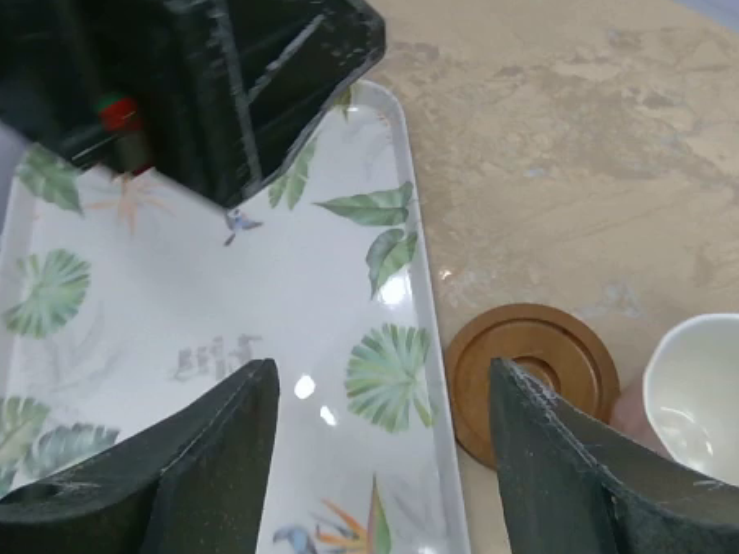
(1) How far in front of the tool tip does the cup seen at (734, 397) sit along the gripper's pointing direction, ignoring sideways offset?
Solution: approximately 0.086 m
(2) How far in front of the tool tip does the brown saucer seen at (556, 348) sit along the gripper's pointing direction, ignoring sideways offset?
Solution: approximately 0.152 m
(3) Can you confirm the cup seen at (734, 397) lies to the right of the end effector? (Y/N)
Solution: Y
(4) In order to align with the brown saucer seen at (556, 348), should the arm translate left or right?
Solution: right
